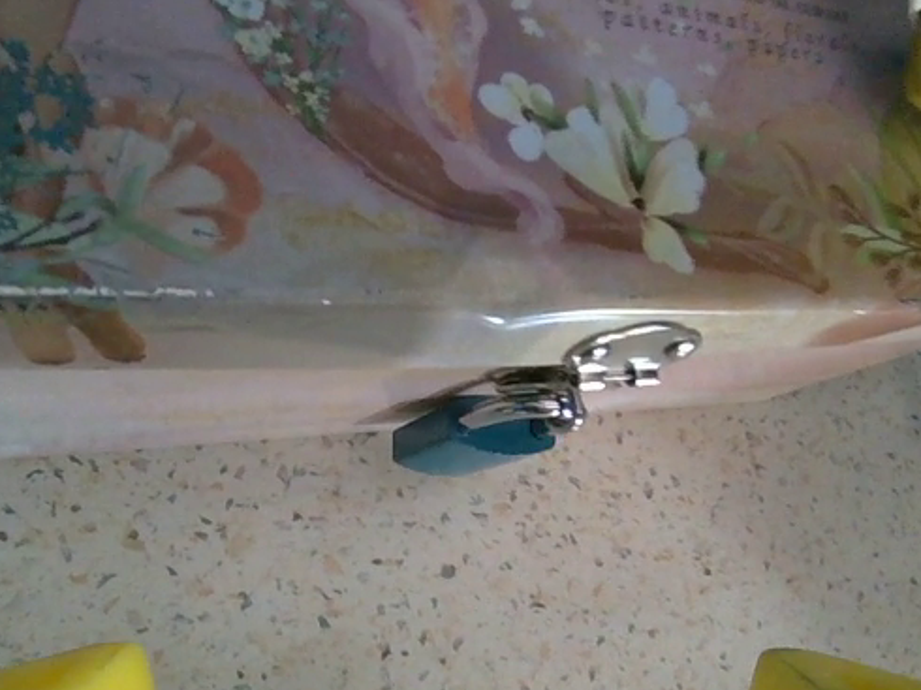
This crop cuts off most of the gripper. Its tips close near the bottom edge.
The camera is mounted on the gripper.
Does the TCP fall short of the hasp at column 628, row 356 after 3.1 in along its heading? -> no
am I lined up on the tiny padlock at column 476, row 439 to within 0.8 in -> yes
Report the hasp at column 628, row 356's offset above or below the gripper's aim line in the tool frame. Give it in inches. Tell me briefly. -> Shift 1.2 in up.
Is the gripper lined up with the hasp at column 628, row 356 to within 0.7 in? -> no
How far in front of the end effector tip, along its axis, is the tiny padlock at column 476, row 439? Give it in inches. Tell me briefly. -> 2.0 in more.
